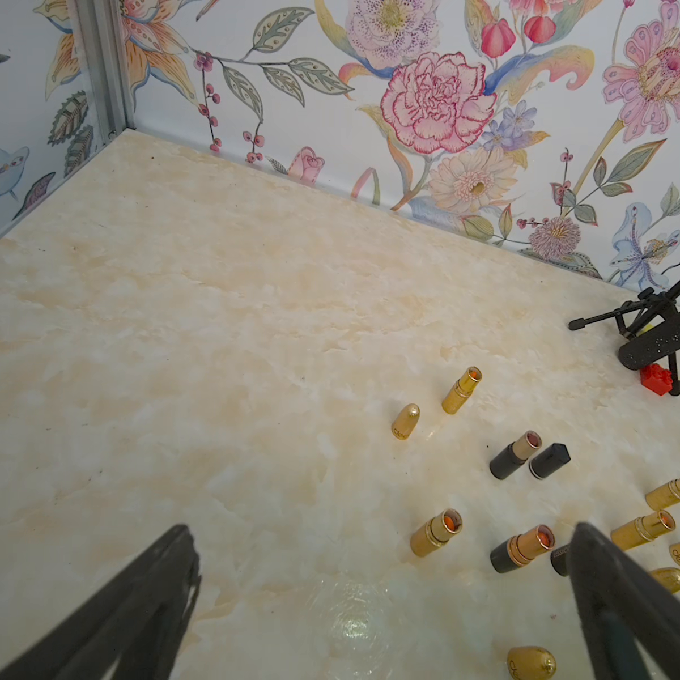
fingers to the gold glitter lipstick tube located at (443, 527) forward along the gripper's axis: 0.120 m.
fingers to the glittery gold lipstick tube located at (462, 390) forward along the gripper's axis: 0.253 m.
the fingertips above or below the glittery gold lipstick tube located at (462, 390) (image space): Below.
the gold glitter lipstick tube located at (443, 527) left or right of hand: Right.
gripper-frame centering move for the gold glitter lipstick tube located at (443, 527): Right by 0.042 m and down by 0.150 m.
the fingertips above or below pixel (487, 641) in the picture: Above.
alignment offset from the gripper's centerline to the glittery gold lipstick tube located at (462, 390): Right by 0.079 m and down by 0.134 m.
